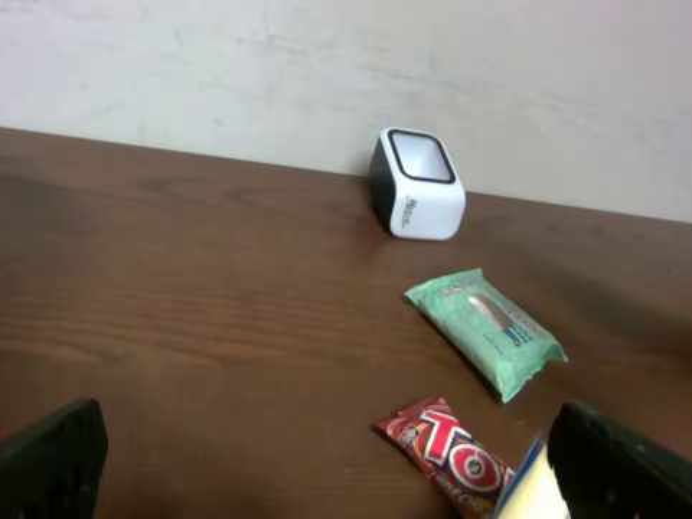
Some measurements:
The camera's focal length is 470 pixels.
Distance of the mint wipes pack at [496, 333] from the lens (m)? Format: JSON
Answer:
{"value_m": 0.366}
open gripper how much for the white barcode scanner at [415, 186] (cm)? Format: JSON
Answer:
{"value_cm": 11.3}
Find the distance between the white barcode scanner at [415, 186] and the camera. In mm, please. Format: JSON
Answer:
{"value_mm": 497}
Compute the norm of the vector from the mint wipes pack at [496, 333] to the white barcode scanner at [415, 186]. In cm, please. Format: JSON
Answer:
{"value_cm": 19.2}
